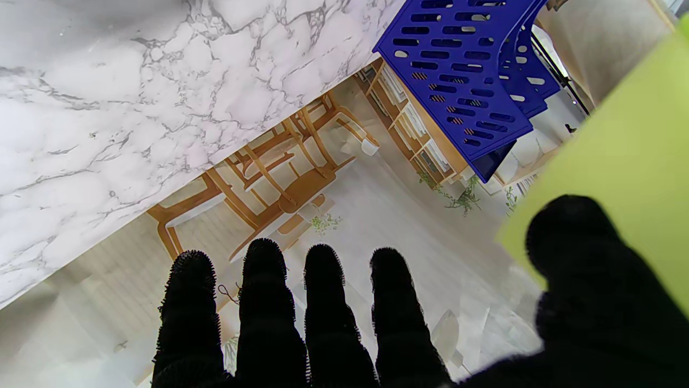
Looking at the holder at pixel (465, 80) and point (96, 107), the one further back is the holder at pixel (465, 80).
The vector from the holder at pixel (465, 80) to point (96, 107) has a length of 44 centimeters.
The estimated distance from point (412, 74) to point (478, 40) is 12 centimeters.
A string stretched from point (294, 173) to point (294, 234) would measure 15 centimeters.
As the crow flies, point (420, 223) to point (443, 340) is 28 centimeters.
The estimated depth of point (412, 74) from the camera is 50 centimeters.
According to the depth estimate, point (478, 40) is 40 centimeters from the camera.
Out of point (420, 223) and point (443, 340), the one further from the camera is point (420, 223).
